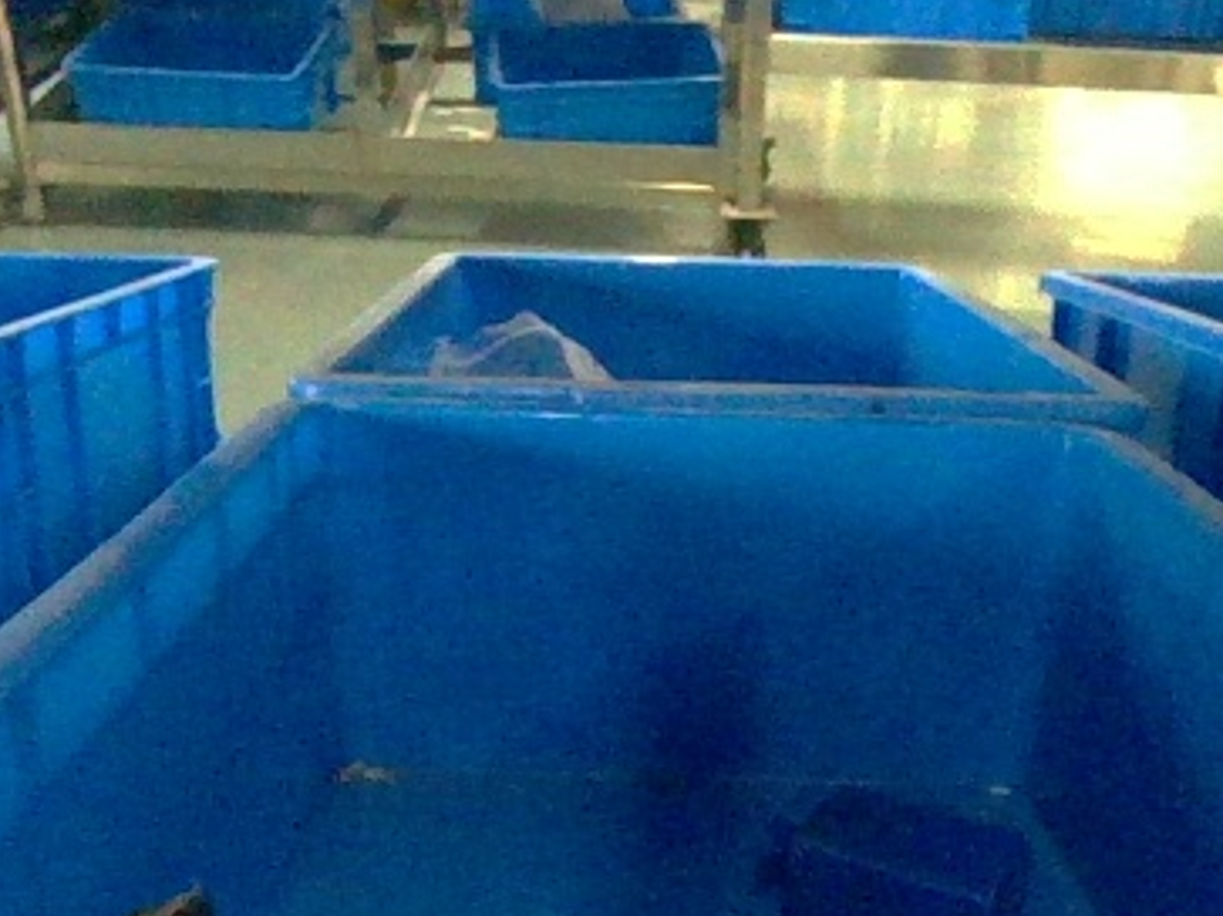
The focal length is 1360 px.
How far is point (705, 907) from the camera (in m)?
0.487
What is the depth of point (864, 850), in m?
0.440
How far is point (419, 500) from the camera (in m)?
0.529
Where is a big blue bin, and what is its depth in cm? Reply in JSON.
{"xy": [907, 355], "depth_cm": 93.8}
